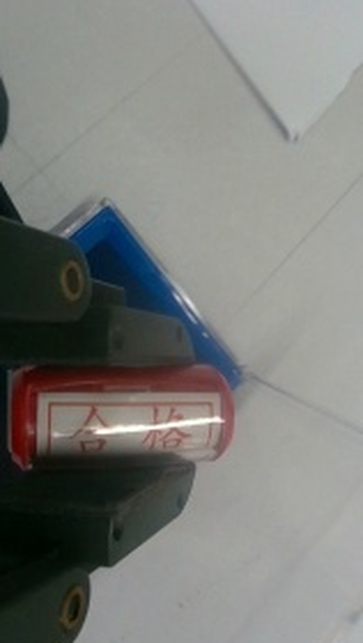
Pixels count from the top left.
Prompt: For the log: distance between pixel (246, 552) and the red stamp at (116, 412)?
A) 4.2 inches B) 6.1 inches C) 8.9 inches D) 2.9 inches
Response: B

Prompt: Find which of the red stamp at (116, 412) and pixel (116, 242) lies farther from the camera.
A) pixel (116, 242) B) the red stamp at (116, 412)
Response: A

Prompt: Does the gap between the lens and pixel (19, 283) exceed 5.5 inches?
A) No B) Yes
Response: A

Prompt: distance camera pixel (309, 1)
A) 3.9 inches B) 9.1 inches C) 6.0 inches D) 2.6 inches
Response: B

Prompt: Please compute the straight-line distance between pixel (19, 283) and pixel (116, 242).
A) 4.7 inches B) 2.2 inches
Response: A

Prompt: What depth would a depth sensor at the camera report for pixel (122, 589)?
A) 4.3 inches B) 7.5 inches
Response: B

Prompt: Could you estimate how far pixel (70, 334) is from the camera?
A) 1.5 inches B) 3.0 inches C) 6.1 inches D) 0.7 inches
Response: B

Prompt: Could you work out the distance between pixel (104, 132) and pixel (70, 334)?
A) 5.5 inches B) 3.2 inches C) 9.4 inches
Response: A

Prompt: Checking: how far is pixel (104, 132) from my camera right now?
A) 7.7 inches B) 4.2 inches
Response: A

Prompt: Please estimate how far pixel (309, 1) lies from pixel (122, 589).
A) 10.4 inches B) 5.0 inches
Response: A

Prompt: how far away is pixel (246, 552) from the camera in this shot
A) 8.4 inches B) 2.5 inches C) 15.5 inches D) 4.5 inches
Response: A

